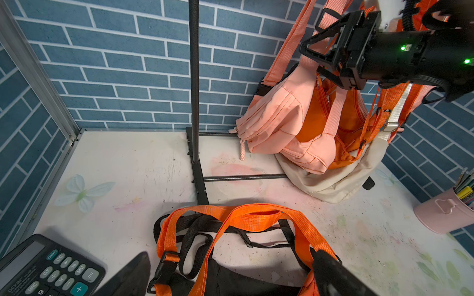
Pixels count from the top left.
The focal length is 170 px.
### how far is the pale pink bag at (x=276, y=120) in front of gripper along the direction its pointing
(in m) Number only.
0.297

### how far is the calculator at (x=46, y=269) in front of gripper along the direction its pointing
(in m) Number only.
0.111

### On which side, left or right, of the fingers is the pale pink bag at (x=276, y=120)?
right

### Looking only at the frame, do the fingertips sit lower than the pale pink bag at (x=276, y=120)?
yes

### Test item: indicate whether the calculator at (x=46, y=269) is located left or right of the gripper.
left

